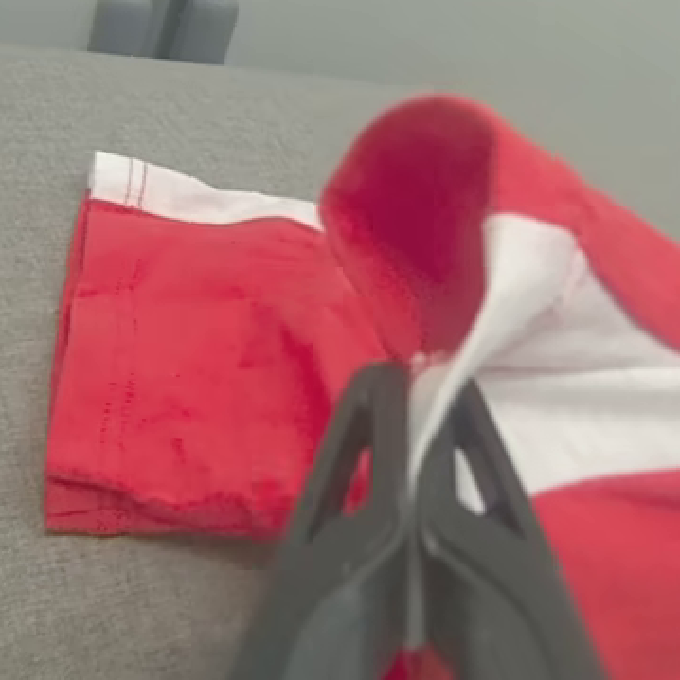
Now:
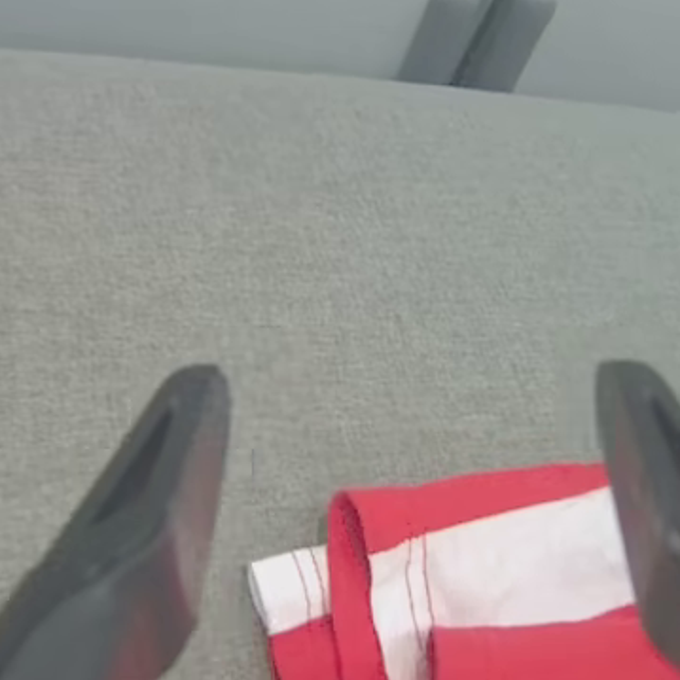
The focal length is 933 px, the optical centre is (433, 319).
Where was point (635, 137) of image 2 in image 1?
[275, 88]
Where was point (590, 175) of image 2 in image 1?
[215, 118]
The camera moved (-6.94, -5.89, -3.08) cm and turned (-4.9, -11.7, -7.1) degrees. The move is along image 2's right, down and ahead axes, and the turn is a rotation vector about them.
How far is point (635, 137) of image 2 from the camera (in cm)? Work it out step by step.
Same point in image 1: (275, 88)
Lens distortion: small
Without the rotation = (275, 88) rotated by (4.9, 11.7, 7.1) degrees = (500, -2)
Shift in y = -2 − 137 = -139 px
Pixels from centre = -2 − 319 = -321 px
Depth = (focal length × move down − pixels from centre × move ahead) ÷ shift = (933 × (-5.89) − (-321) × (-3.08)) ÷ (-139) = (-5495.37 − 988.68) ÷ (-139) = -6484.05 ÷ (-139) = 46.6 cm
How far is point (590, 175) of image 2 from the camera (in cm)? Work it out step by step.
Same point in image 1: (215, 118)
Lens distortion: small
Without the rotation = (215, 118) rotated by (4.9, 11.7, 7.1) degrees = (437, 25)
Shift in x = 437 − 590 = -153 px
Pixels from centre = 437 − 433 = 4 px
Depth = (focal length × move right − pixels from centre × move ahead) ÷ shift = (933 × (-6.94) − 4 × (-3.08)) ÷ (-153) = (-6475.02 − (-12.32)) ÷ (-153) = -6462.7 ÷ (-153) = 42.2 cm
